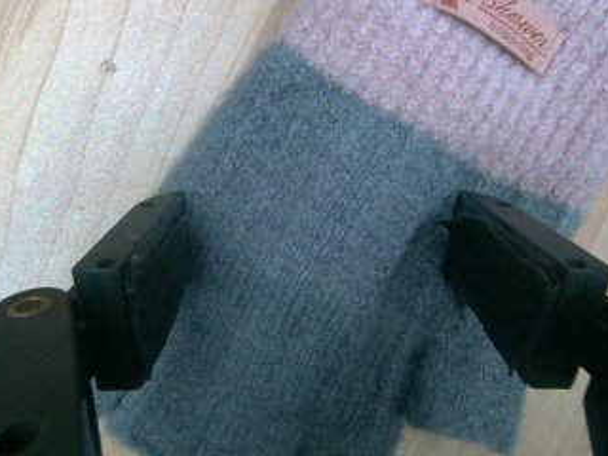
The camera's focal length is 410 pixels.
Q1. In this picture, how far from the camera is the small salmon label @ [502, 33]?
A1. 112 mm

Q2. Compute the depth of pixel [382, 52] in camera coordinates.
A2. 111 mm

Q3. What distance separates pixel [274, 259] from the camera?
A3. 102 mm

Q4. For pixel [12, 21] and pixel [105, 310], which is farther from the camera?
A4. Pixel [12, 21]

Q5. I want to know how far pixel [118, 403] is from the camera.
A5. 96 mm

Q6. How distant is pixel [424, 280] from the small salmon label @ [502, 33]?
A6. 70 mm

Q7. Along the viewing direction, how far away is pixel [424, 280]?
A7. 107 mm

